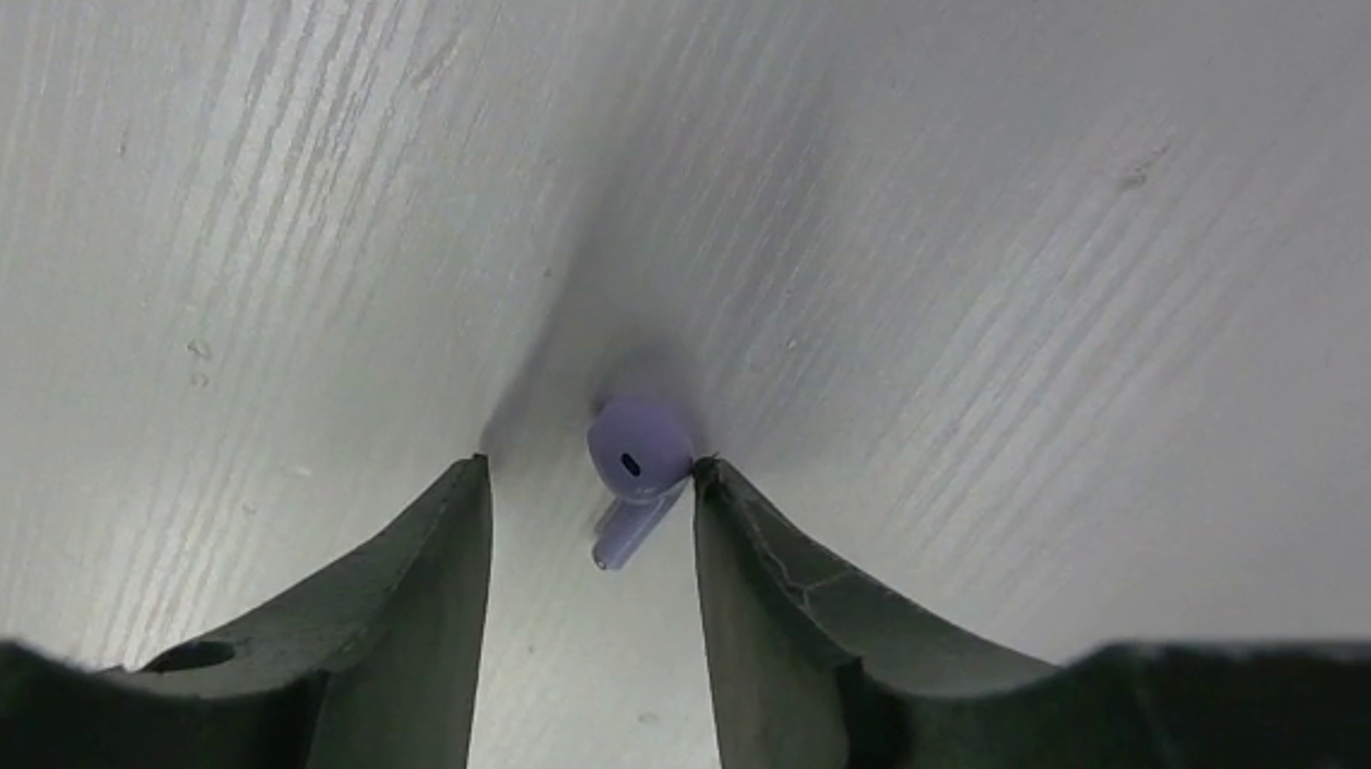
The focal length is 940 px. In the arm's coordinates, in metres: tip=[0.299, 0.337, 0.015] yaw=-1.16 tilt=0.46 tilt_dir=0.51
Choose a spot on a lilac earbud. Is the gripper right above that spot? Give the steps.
Lilac earbud: pixel (638, 438)
Going straight down, the gripper lands at: (592, 476)
Offset right in the picture: about 0.007 m
Offset up in the picture: about 0.008 m
Picture right, in the arm's axes = (cos(yaw), sin(yaw)) = (cos(-1.16), sin(-1.16)) = (0.399, -0.917)
Picture up, in the arm's axes = (-sin(yaw), cos(yaw)) = (0.917, 0.399)
Move = offset right * picture right + offset up * picture up = 0.007 * (0.399, -0.917) + 0.008 * (0.917, 0.399) = (0.010, -0.003) m
Target = tip + move = (0.299, 0.337) + (0.010, -0.003) = (0.309, 0.334) m
Distance to move = sqrt(0.010^2 + (-0.003)^2) = 0.010 m
Lined up (within 0.02 m)? 0.010 < 0.02, so yes
